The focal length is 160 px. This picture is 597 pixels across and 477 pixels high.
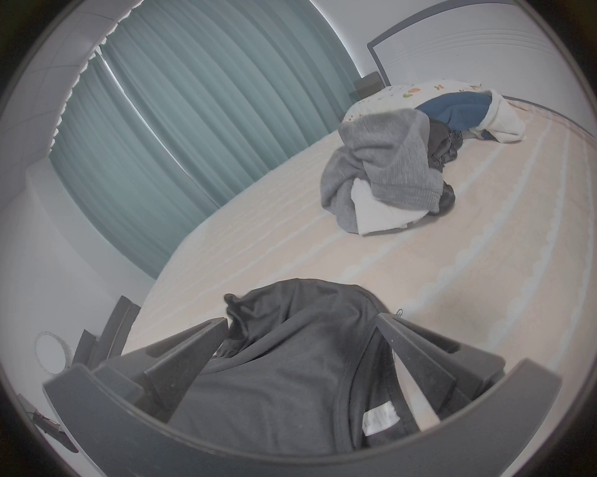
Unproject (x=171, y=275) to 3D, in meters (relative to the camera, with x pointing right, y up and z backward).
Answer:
(-0.654, -0.189, -0.689)

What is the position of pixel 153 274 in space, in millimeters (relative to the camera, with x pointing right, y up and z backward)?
(-2025, -502, -1750)

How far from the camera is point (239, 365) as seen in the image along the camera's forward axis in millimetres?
161

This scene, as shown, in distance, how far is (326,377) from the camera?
0.119 m

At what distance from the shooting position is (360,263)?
19.3 cm

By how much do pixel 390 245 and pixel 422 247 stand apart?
40mm

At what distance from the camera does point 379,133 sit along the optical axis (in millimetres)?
190

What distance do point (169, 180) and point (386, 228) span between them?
1698 millimetres

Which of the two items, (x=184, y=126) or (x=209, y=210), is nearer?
(x=184, y=126)

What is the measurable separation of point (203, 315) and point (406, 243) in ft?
1.277

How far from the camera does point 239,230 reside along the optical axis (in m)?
0.522

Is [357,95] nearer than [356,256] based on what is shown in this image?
No

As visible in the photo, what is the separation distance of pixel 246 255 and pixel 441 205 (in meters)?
0.377

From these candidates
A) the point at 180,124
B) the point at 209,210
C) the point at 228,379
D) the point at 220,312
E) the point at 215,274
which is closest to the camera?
the point at 228,379

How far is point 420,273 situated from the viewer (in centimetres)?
14.2

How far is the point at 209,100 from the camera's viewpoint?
0.891m

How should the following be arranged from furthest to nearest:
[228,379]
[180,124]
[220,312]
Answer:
[180,124]
[220,312]
[228,379]

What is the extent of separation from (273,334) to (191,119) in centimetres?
154.2

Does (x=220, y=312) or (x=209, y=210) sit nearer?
(x=220, y=312)

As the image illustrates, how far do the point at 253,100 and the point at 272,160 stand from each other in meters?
0.506

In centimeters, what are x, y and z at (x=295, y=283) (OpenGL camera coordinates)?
(-0.3, -5.7, -20.1)

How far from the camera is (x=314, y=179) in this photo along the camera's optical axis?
47.2cm

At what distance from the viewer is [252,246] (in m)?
0.386
